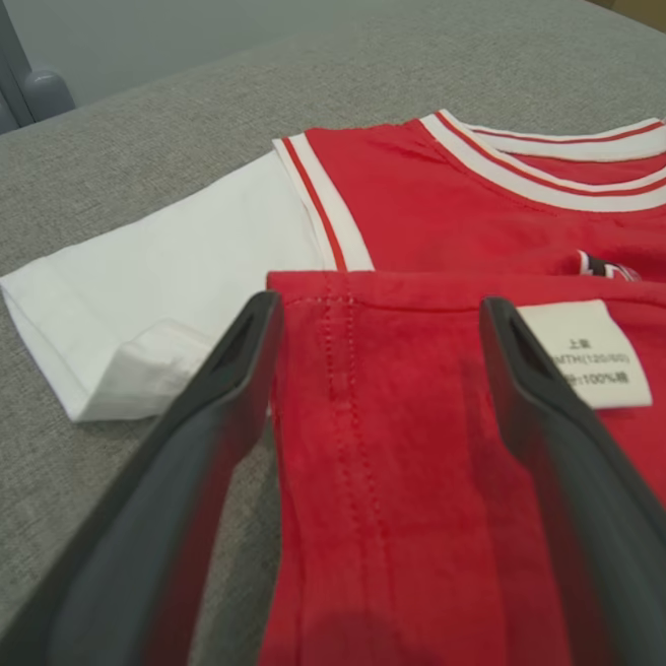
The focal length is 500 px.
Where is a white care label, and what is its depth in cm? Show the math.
Pixel: (580, 334)
Edge pixels: (558, 303), (627, 406)
Apparent size = sqrt((627 - 558)^2 + (406 - 303)^2) = 124 px
True size: about 2.8 cm
Depth = focal length * true size / apparent size = 500 * 2.8 / 124 = 11.3 cm
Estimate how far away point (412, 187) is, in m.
0.212
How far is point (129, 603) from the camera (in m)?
0.055
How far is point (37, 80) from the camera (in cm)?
47.3
